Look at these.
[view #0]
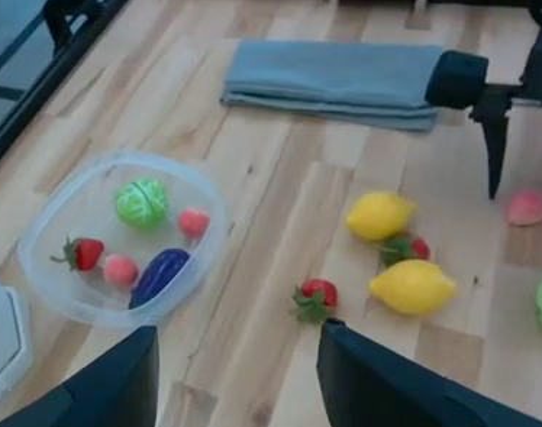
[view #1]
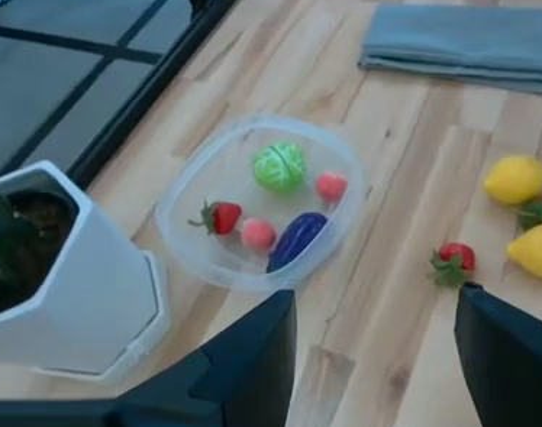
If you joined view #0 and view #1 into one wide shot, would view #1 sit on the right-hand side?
no

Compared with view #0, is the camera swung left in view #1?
yes

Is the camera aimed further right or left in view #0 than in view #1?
right

